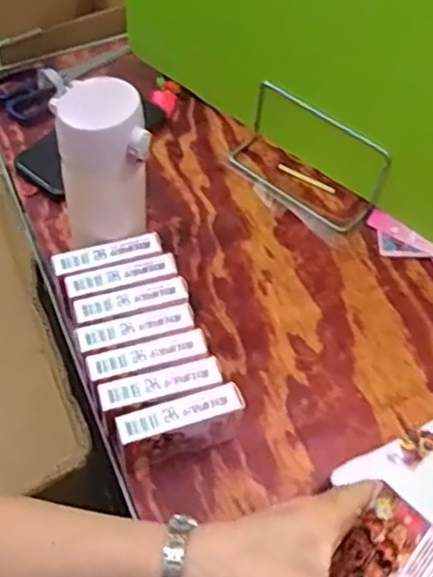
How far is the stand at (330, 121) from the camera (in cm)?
66.0
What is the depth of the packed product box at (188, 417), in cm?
51.6
